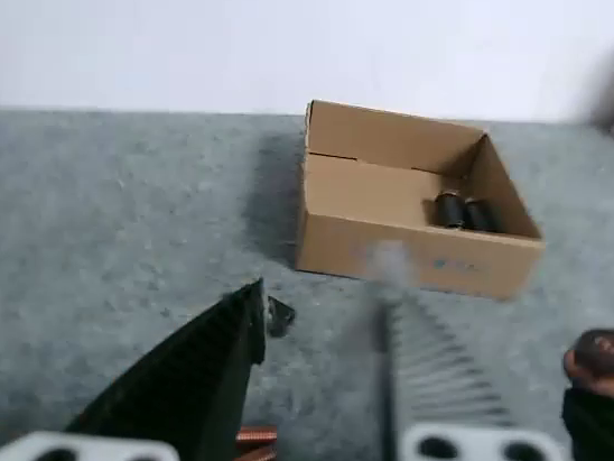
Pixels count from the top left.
With point (532, 307) set to zero depth, point (187, 160) sits at six centimetres.
Point (393, 234) is at a depth of thirty-one centimetres.
Seen from the camera, point (267, 392) lies at a depth of twenty-six centimetres.
The estimated depth of point (333, 446) from the camera is twenty-five centimetres.
A straight line from point (532, 307) to point (135, 27) would be thirty-seven centimetres long.
Point (337, 251) appears at a camera distance of thirty-two centimetres.
From the viewpoint of this photo, point (135, 27) is forty-one centimetres away.
The real-world distance between point (333, 446) and point (393, 234) is approximately thirteen centimetres.
